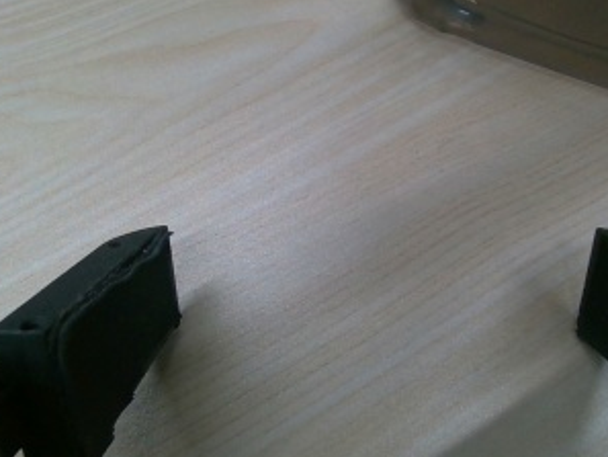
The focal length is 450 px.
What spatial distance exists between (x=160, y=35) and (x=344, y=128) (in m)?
0.069

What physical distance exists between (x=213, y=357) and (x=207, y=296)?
0.014 metres

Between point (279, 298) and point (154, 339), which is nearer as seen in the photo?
point (154, 339)

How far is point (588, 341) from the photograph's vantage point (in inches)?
3.70

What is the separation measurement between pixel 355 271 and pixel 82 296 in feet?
0.193

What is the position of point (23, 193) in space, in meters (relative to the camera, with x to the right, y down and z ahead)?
(-0.073, -0.009, 0.122)

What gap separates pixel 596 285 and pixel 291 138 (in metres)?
0.082

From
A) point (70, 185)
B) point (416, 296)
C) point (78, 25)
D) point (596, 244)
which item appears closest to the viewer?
point (596, 244)

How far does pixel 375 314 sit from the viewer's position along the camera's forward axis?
10.1 centimetres

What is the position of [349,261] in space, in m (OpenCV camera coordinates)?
(0.011, 0.008, 0.107)

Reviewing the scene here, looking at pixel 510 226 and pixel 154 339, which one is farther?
pixel 510 226

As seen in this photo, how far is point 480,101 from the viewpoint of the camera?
12.5cm

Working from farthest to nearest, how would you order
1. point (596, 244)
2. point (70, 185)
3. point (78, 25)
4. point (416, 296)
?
1. point (78, 25)
2. point (70, 185)
3. point (416, 296)
4. point (596, 244)

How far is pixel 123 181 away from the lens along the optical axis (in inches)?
4.78

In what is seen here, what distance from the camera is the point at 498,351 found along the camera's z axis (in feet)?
0.312

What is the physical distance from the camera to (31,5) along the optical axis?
0.155m

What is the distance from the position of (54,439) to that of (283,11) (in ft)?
0.438

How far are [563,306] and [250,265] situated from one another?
0.074m

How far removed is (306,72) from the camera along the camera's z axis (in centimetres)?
13.4

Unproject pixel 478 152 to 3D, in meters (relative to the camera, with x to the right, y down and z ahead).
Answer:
(0.048, -0.021, 0.118)

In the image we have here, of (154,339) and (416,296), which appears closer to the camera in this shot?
(154,339)

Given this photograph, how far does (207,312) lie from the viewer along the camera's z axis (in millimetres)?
104

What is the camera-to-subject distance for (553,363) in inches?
3.67
